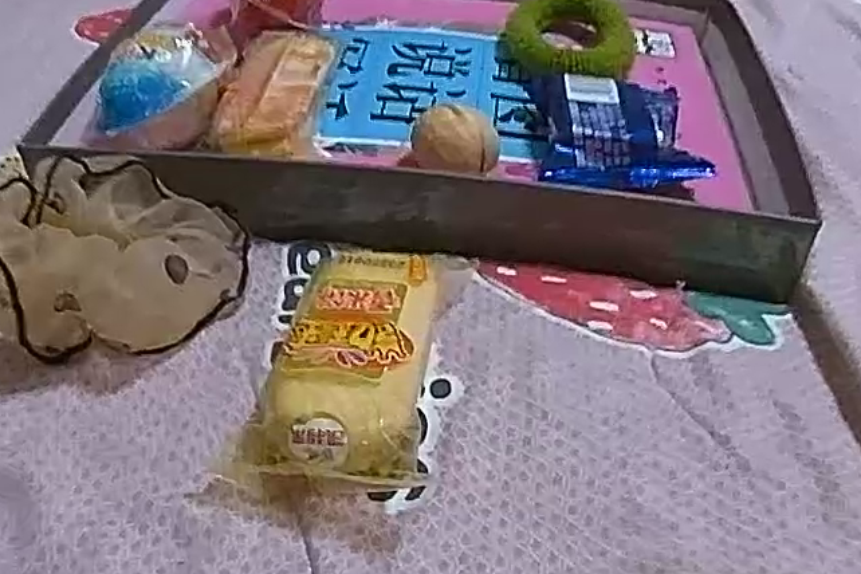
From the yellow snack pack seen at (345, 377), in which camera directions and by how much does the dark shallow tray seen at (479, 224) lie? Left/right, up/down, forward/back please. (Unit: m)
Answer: 0.047 m right, 0.053 m up and 0.075 m forward
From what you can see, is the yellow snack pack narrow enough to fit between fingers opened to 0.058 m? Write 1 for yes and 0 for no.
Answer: 1
